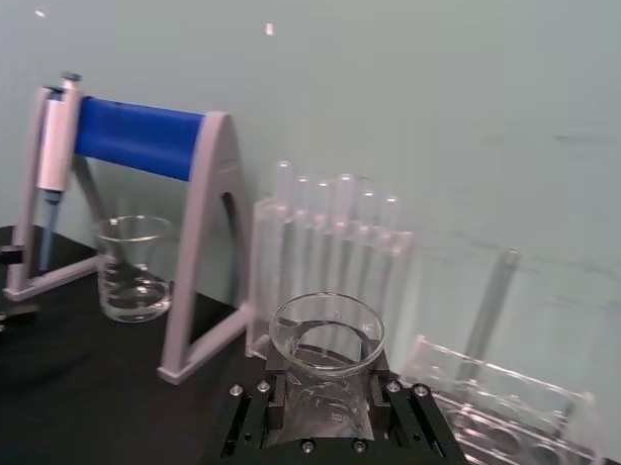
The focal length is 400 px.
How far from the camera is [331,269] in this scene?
0.460m

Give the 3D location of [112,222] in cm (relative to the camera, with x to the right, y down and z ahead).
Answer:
(-26.0, -1.3, 51.8)

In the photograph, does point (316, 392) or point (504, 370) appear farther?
point (504, 370)

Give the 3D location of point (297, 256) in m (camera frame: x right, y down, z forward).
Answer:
(-0.015, 0.028, 0.470)

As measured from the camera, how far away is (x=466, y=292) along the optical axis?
1.313ft

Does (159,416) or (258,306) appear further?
(258,306)

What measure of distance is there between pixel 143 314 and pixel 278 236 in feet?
0.713

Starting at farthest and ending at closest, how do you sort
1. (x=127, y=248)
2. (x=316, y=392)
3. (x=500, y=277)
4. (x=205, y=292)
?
(x=205, y=292)
(x=127, y=248)
(x=500, y=277)
(x=316, y=392)

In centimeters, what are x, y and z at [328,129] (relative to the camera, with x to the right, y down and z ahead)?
(1.9, -11.0, 42.4)

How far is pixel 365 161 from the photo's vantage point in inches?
16.31

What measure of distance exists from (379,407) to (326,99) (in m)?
0.343

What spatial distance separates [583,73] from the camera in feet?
1.009

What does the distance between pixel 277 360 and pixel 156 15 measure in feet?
1.667

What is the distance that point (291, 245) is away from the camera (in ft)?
1.526

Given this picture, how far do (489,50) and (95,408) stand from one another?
47.8 cm

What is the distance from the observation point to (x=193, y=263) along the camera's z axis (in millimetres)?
393

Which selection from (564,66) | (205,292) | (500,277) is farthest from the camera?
(205,292)

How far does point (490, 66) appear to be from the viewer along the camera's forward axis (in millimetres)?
336

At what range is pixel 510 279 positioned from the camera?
37.6cm

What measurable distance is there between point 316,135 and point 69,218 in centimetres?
52.1

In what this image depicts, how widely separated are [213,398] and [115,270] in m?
0.199

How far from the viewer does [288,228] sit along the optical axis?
45.9 cm

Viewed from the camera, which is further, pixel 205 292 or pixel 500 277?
pixel 205 292
